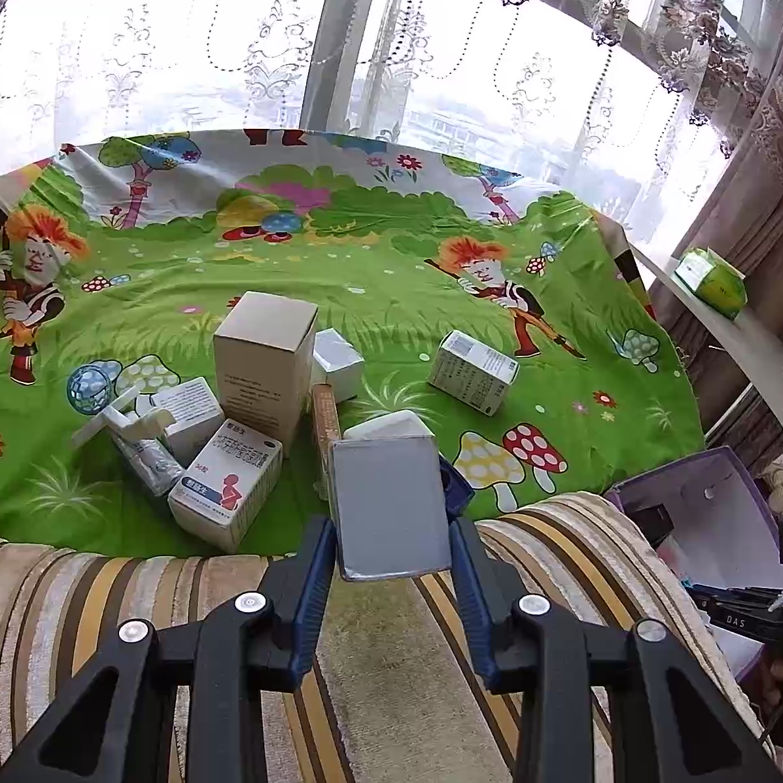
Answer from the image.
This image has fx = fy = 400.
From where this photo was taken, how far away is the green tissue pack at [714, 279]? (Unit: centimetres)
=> 51.8 cm
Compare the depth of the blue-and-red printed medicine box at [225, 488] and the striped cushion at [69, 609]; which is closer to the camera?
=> The striped cushion
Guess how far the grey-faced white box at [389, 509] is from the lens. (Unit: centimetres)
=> 11.4 cm
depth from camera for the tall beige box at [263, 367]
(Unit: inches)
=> 8.5 in
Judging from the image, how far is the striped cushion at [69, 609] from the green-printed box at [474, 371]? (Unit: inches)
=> 12.7 in
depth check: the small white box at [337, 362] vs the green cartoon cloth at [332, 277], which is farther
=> The green cartoon cloth
